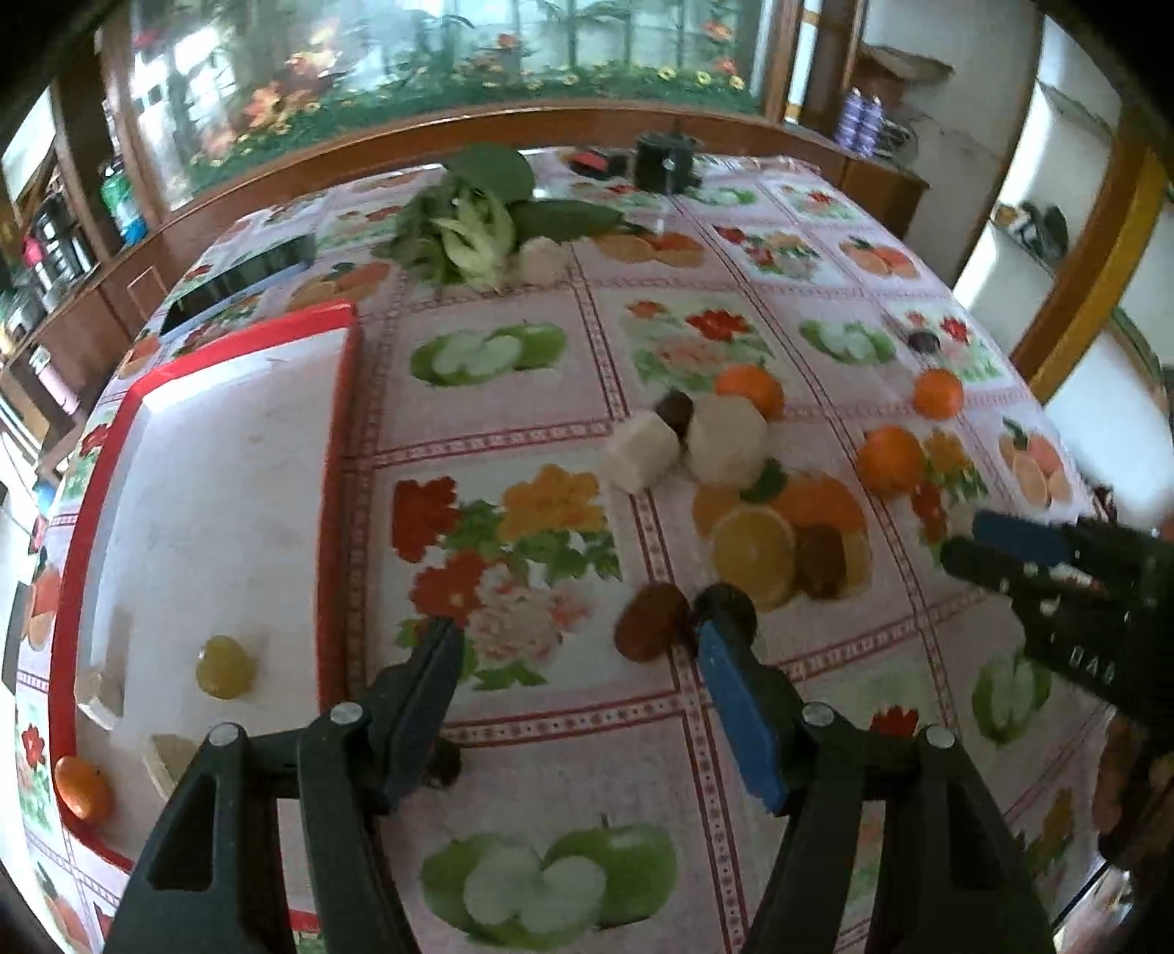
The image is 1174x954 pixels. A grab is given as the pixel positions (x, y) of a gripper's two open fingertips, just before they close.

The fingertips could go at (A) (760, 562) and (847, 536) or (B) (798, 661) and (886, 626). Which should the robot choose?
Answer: A

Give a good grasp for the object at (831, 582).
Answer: [[772, 569], [851, 564]]

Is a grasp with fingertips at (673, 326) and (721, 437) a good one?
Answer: No

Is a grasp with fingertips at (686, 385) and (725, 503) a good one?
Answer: Yes

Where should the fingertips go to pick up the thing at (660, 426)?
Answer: [[677, 380], [729, 515]]

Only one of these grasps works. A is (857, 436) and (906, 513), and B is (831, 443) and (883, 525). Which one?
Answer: A

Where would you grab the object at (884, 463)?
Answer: [[846, 433], [919, 514]]

